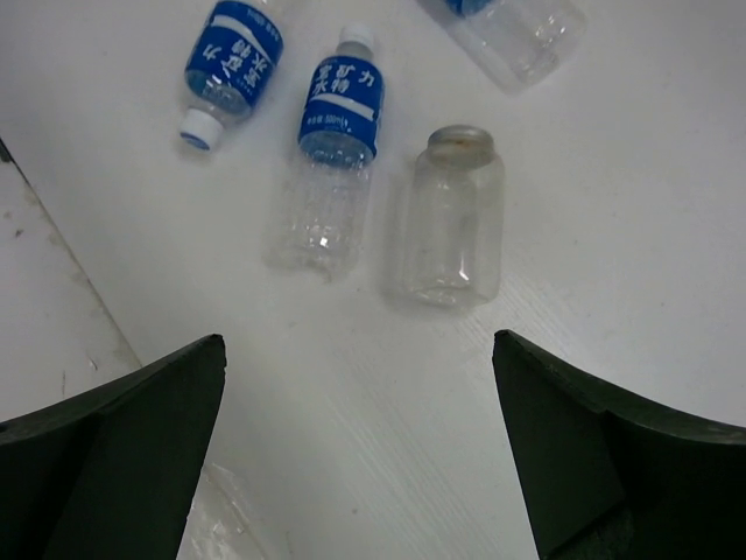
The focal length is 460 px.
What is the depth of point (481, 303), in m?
0.377
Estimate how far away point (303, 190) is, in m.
0.395
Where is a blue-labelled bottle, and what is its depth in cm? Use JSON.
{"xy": [324, 191], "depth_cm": 39.5}
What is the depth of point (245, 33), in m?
0.360
